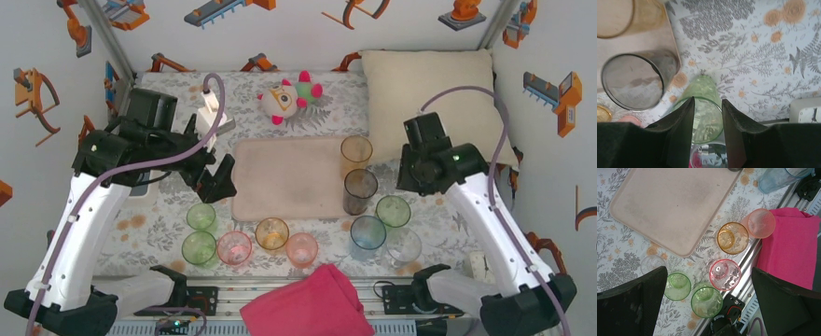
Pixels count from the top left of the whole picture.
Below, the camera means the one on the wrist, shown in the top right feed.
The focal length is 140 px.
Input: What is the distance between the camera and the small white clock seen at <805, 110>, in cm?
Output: 31.6 centimetres
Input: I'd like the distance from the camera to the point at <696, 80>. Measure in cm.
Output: 30.2 centimetres
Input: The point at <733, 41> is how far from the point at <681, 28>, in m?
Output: 0.114 metres
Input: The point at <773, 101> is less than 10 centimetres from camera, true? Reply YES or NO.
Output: NO
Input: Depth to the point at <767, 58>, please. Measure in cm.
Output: 30.4 centimetres
